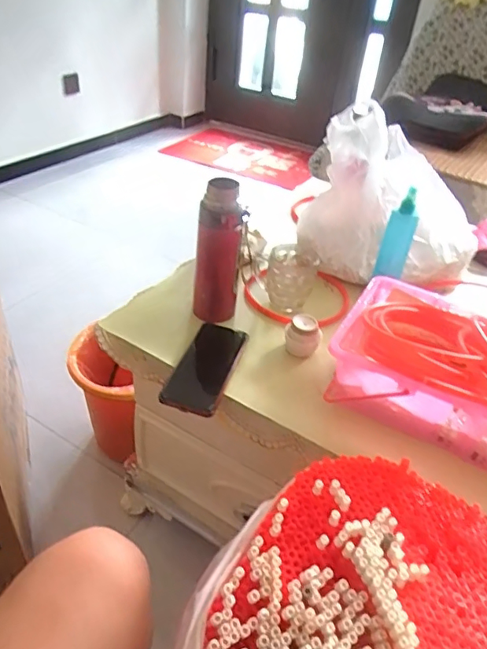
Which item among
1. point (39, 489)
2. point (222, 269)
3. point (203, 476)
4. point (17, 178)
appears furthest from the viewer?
point (17, 178)

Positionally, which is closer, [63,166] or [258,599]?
[258,599]

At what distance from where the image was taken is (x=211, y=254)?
696 millimetres

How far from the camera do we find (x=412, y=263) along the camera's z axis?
34.32 inches

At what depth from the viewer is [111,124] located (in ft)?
8.198

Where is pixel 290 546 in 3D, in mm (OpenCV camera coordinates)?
(45, 214, 491)

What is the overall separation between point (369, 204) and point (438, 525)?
550 mm

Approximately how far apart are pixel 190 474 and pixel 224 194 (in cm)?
48.4

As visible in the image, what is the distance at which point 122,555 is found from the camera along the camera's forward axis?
50.6 centimetres

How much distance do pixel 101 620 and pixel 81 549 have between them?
0.211 feet

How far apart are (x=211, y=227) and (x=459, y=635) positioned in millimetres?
517

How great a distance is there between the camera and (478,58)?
2058mm

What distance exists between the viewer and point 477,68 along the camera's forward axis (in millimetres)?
2060

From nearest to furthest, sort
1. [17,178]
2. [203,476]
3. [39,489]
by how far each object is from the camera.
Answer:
[203,476]
[39,489]
[17,178]

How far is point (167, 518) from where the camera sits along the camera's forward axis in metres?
0.970

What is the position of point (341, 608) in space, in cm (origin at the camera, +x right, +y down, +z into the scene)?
(8.1, 23.6, 42.7)

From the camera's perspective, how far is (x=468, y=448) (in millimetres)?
599

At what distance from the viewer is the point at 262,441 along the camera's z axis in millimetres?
669

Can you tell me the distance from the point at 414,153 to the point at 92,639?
2.981ft

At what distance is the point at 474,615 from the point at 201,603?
0.238 metres

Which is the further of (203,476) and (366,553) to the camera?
(203,476)

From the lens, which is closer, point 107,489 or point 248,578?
point 248,578

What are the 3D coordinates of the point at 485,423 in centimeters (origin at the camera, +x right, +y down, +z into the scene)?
(26.5, 10.9, 55.7)
